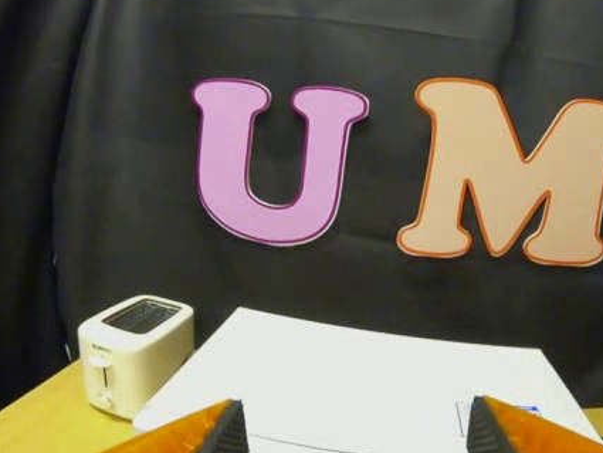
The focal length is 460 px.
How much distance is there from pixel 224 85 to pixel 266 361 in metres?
0.576

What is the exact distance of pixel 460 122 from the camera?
66.0 cm

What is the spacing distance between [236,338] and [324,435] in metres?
0.199

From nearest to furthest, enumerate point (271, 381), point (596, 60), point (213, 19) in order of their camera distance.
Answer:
1. point (271, 381)
2. point (596, 60)
3. point (213, 19)

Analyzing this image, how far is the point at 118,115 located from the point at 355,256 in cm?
56.5

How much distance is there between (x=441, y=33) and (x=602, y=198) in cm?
40.6

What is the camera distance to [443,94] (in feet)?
2.163

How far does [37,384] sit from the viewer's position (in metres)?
0.852

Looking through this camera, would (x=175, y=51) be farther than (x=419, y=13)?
Yes

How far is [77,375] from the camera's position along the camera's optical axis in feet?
2.418

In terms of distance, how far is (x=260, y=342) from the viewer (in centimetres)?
50.8

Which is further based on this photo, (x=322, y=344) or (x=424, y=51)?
(x=424, y=51)

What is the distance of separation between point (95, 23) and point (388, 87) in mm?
658

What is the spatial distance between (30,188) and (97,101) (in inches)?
9.57

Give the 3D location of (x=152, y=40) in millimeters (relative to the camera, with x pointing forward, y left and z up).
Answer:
(834, 321, 428)

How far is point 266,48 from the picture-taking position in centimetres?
76.7

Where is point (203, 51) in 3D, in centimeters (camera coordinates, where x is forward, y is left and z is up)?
(81.3, 20.0, 38.1)

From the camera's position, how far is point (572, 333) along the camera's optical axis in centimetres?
65.5

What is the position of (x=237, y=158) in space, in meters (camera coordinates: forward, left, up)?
(0.813, 0.118, 0.139)

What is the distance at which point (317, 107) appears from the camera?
0.738 meters

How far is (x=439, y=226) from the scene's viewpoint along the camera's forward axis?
688 mm

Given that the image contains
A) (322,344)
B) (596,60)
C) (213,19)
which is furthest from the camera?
(213,19)
